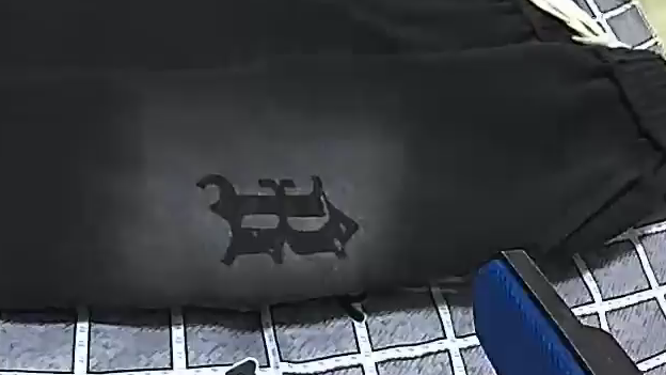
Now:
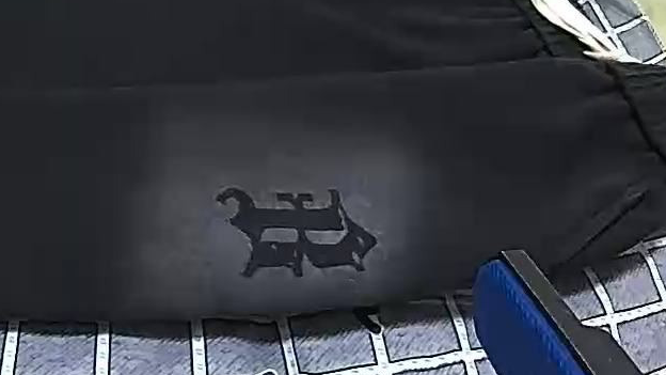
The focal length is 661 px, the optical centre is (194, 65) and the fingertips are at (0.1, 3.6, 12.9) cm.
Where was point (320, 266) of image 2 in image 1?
[301, 253]
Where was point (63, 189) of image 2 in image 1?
[44, 177]
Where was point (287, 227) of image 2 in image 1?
[268, 213]
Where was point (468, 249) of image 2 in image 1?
[453, 236]
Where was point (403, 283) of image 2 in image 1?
[386, 270]
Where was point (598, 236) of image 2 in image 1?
[586, 223]
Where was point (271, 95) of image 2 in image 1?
[254, 81]
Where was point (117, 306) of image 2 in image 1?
[99, 294]
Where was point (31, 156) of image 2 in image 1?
[12, 144]
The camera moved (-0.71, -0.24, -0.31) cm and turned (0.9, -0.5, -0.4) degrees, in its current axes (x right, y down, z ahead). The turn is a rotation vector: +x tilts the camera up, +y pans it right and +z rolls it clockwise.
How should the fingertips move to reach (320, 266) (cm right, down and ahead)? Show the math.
Match in image 1: (301, 253)
Lens distortion: too large to triangulate
Depth ≈ 28.1 cm
Right of the camera ≈ 5.6 cm
Down from the camera ≈ 9.0 cm
Offset = (right, down, depth) − fingertips = (5.6, 9.0, 28.1) − (0.1, 3.6, 12.9) = (5.5, 5.4, 15.2) cm
Between the fingers? no
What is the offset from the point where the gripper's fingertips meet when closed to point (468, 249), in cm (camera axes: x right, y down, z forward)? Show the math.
Match in image 1: (453, 236)
Lens distortion: too large to triangulate
Depth ≈ 28.6 cm
Right of the camera ≈ 13.0 cm
Down from the camera ≈ 8.7 cm
Offset = (right, down, depth) − fingertips = (13.0, 8.7, 28.6) − (0.1, 3.6, 12.9) = (12.9, 5.1, 15.7) cm
Between the fingers? no
